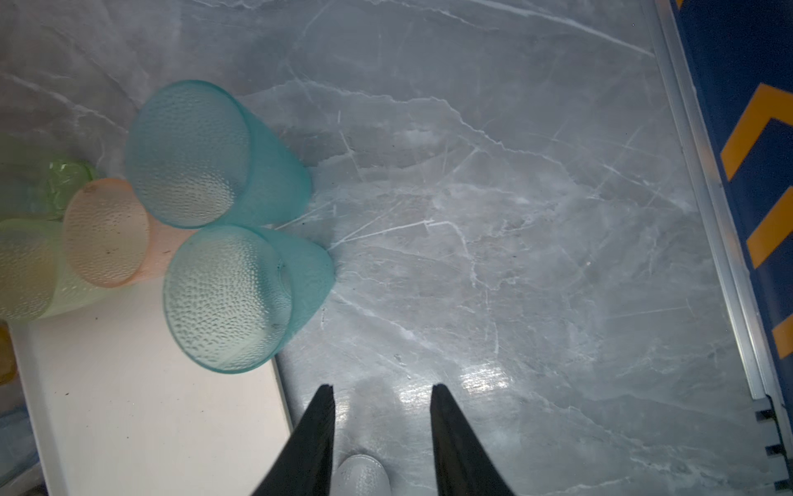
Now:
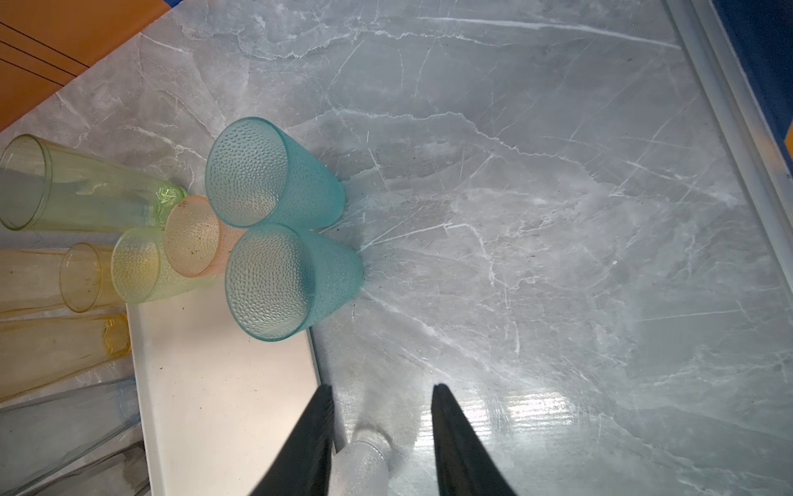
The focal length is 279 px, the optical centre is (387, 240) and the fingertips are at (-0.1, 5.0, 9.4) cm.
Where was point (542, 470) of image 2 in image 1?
[515, 464]
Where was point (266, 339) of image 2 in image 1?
[224, 371]
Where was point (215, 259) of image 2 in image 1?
[145, 263]
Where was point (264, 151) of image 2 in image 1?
[211, 126]
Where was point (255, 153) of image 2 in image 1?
[198, 128]
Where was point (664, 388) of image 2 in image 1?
[624, 379]
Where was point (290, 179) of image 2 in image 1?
[253, 168]
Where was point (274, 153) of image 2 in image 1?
[225, 130]
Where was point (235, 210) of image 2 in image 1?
[172, 201]
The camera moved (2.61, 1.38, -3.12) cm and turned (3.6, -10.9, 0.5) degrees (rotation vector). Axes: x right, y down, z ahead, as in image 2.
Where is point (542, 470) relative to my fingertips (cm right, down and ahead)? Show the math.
In image 1: (515, 464)
Lens distortion: small
Without the rotation = (515, 464) rotated by (-3.6, 10.9, -0.5) degrees = (600, 523)
Disparity in x = 600 - 542 = 58 px
Pixels from centre = 600 - 387 = 213 px
Depth = (focal length × move right - pixels from centre × move ahead) / disparity = (279 × 2.61 - 213 × (-3.12)) / 58 = (728.19 - (-664.56)) / 58 = 1392.75 / 58 = 24.0 cm
Right of the camera ≈ 13.4 cm
Down from the camera ≈ 18.7 cm
Offset = (right, down, depth) - fingertips = (13.4, 18.7, 24.0) - (-0.1, 5.0, 9.4) = (13.5, 13.7, 14.6) cm
Between the fingers? no
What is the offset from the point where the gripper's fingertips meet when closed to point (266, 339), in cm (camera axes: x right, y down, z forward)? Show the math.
In image 1: (224, 371)
Lens distortion: small
Without the rotation = (224, 371) rotated by (-3.6, 10.9, -0.5) degrees = (286, 382)
Disparity in y = 382 - 339 = 43 px
Pixels from centre = 382 - 240 = 142 px
Depth = (focal length × move down - pixels from centre × move ahead) / disparity = (279 × 1.38 - 142 × (-3.12)) / 43 = (385.02 - (-443.04)) / 43 = 828.06 / 43 = 19.3 cm
Right of the camera ≈ -8.4 cm
Down from the camera ≈ 6.4 cm
Offset = (right, down, depth) - fingertips = (-8.4, 6.4, 19.3) - (-0.1, 5.0, 9.4) = (-8.3, 1.4, 9.9) cm
Between the fingers? no
